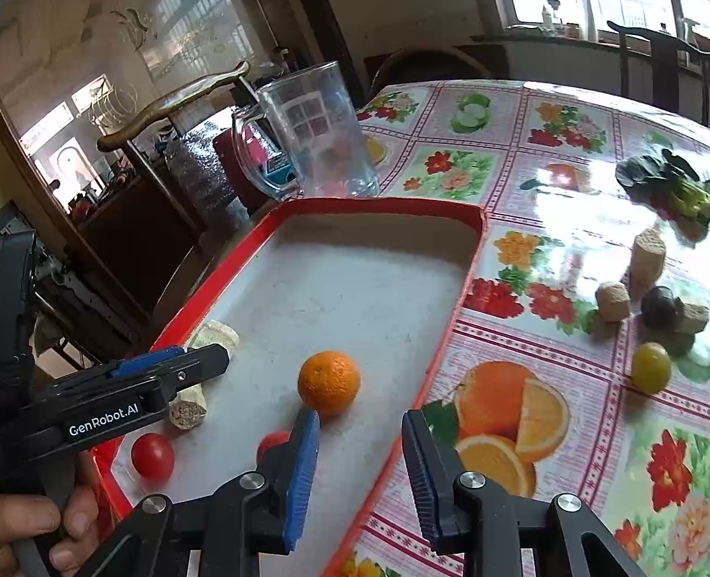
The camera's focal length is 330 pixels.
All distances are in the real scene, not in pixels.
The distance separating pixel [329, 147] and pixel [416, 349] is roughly 20.7 centimetres.
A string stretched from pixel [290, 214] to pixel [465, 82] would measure 32.5 centimetres.
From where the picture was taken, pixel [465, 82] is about 39.6 centimetres away.
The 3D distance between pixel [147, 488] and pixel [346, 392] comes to 16.6 centimetres.
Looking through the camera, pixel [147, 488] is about 16.9 centimetres away.
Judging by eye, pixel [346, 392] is 16.5 centimetres from the camera.
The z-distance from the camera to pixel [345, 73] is 153.8 centimetres.
